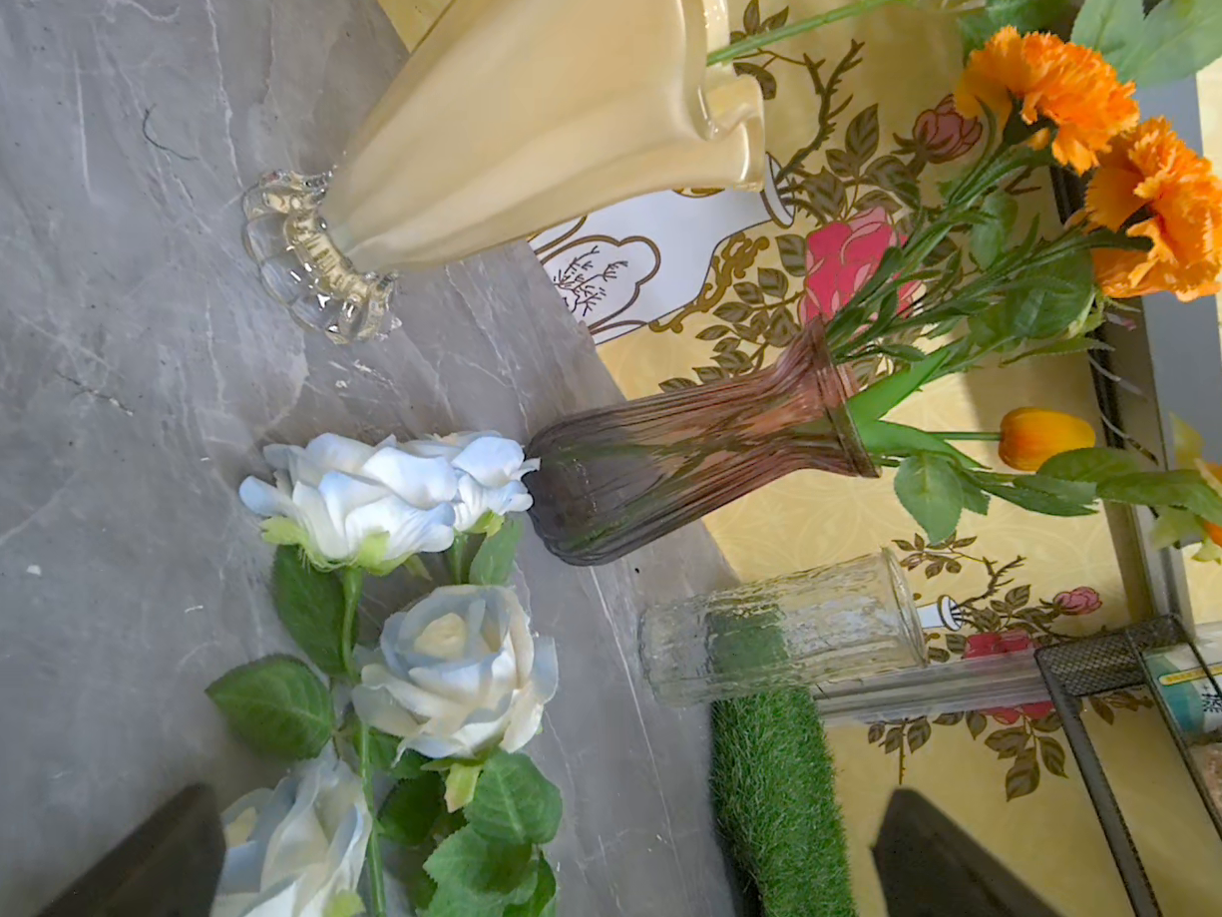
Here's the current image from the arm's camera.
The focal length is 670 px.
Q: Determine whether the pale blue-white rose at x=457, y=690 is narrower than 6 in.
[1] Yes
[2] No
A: 1
